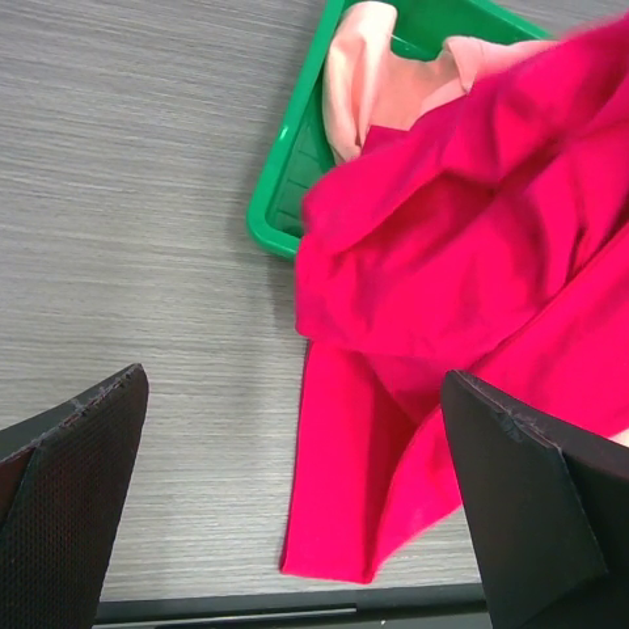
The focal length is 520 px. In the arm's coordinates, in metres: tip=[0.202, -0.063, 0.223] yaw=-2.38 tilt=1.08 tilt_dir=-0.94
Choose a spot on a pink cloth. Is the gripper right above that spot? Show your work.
Pink cloth: pixel (528, 241)
Going straight down, the gripper lands at: (227, 399)
Error right in the picture ≈ 0.126 m
Error up in the picture ≈ 0.071 m
Picture right, in the arm's axes = (cos(yaw), sin(yaw)) = (cos(-2.38), sin(-2.38)) = (-0.724, -0.690)
Picture up, in the arm's axes = (-sin(yaw), cos(yaw)) = (0.690, -0.724)
Move = error right × picture right + error up × picture up = 0.126 × (-0.724, -0.690) + 0.071 × (0.690, -0.724) = (-0.042, -0.138) m
New position = tip + move = (0.202, -0.063) + (-0.042, -0.138) = (0.160, -0.201) m
Distance to move = √((-0.042)² + (-0.138)²) = 0.144 m
Lined up (within 0.02 m)? 0.144 ≥ 0.02, so no
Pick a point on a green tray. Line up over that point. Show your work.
Green tray: pixel (304, 156)
Going straight down, the gripper lands at: (227, 399)
Error right in the picture ≈ 0.053 m
Error up in the picture ≈ 0.183 m
Picture right, in the arm's axes = (cos(yaw), sin(yaw)) = (cos(-2.38), sin(-2.38)) = (-0.724, -0.690)
Picture up, in the arm's axes = (-sin(yaw), cos(yaw)) = (0.690, -0.724)
Move = error right × picture right + error up × picture up = 0.053 × (-0.724, -0.690) + 0.183 × (0.690, -0.724) = (0.088, -0.169) m
New position = tip + move = (0.202, -0.063) + (0.088, -0.169) = (0.290, -0.232) m
Distance to move = √(0.088² + (-0.169)²) = 0.191 m
Lined up before the move (within 0.02 m)? 0.191 ≥ 0.02, so no
